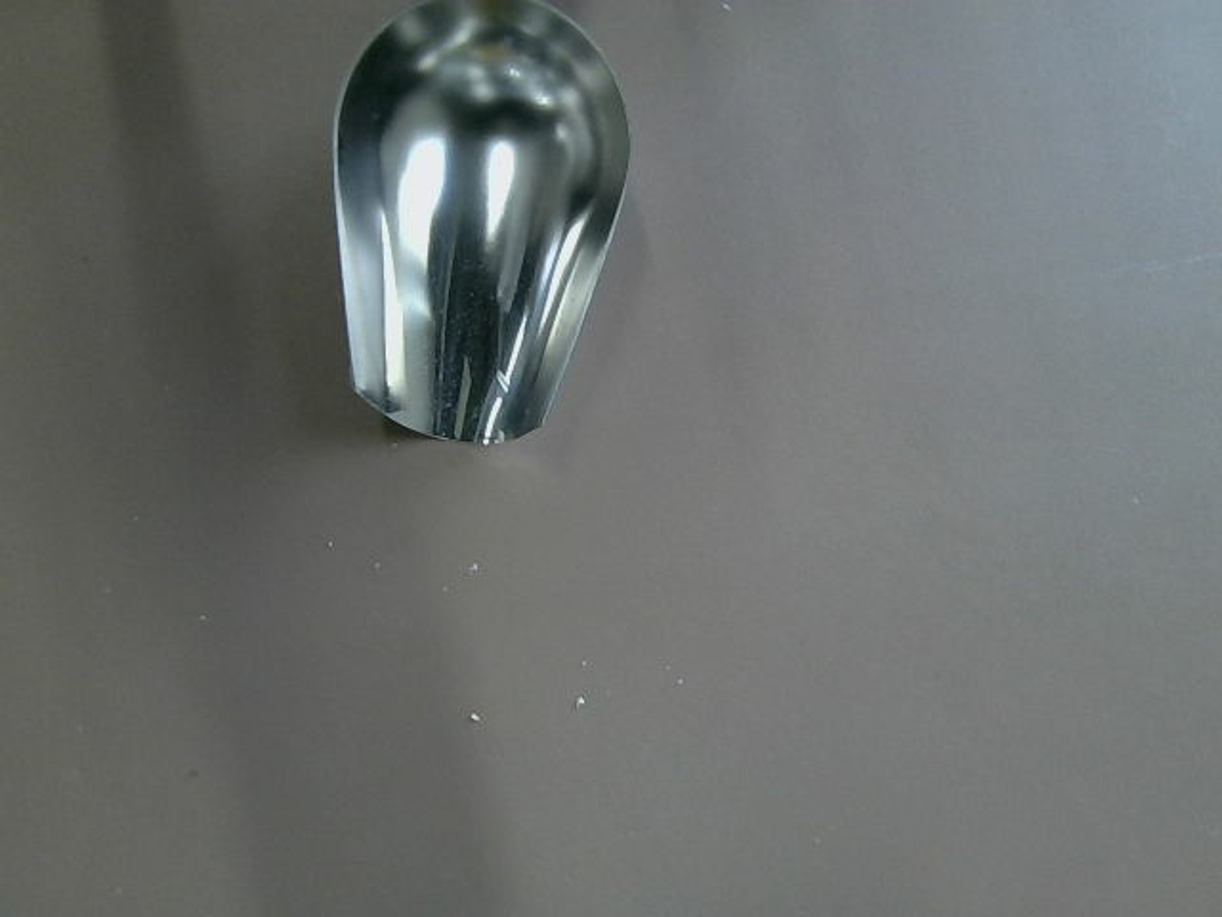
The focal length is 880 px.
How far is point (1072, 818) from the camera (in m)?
0.330
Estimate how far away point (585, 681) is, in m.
0.328
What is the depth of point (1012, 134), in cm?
32.9
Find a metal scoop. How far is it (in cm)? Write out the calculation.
Pixel: (482, 125)
Endpoints: (338, 221), (613, 221)
Apparent size = 613 - 338 = 275 px
Physical size ~ 9.1 cm
Depth = focal length * physical size / apparent size = 880 * 9.1 / 275 = 29.1 cm
